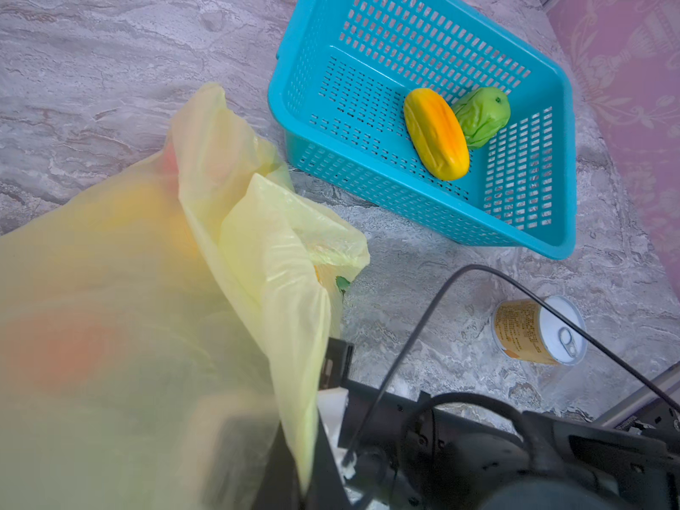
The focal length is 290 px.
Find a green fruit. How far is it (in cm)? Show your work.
Pixel: (482, 109)
Edge pixels: (474, 90), (493, 135)
Apparent size = sqrt((493 - 474)^2 + (135 - 90)^2) = 49 px
Real size: about 6.2 cm
Depth = focal length * real size / apparent size = 290 * 6.2 / 49 = 36.7 cm
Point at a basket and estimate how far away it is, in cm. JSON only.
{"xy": [361, 50], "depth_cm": 40.6}
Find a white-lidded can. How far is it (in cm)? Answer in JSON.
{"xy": [533, 337], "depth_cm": 33.2}
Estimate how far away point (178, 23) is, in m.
0.353
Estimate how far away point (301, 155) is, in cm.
30.8
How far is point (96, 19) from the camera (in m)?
0.325
